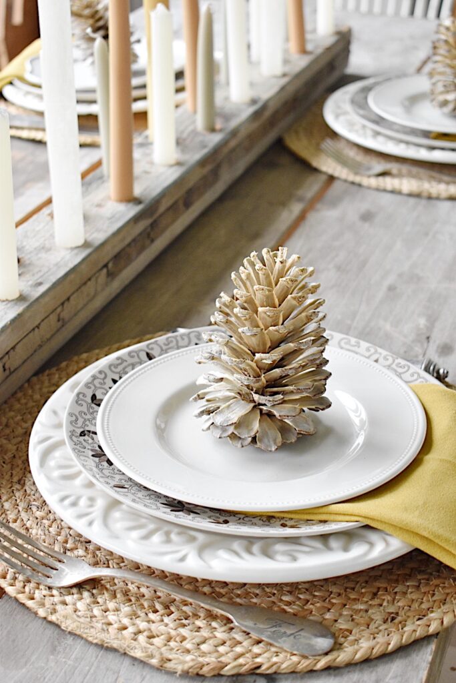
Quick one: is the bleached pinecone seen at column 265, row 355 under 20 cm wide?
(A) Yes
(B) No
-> (A) Yes
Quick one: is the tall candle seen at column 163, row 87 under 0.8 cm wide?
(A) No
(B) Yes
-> (A) No
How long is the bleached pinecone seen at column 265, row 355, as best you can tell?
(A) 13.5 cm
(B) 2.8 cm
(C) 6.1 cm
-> (A) 13.5 cm
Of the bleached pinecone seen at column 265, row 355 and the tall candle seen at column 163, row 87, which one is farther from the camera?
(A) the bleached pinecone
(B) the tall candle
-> (B) the tall candle
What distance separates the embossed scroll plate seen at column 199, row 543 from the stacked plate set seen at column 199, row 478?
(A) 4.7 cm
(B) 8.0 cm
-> (A) 4.7 cm
